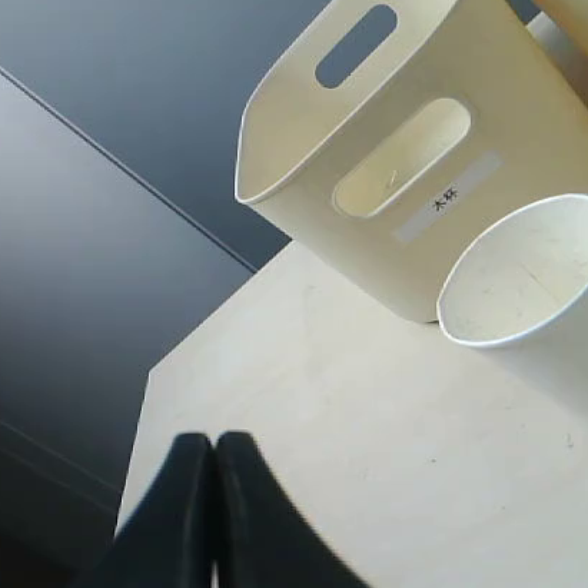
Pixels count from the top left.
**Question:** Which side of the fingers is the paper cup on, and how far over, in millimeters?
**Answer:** right 160 mm

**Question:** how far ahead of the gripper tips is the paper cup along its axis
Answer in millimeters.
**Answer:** approx. 213 mm

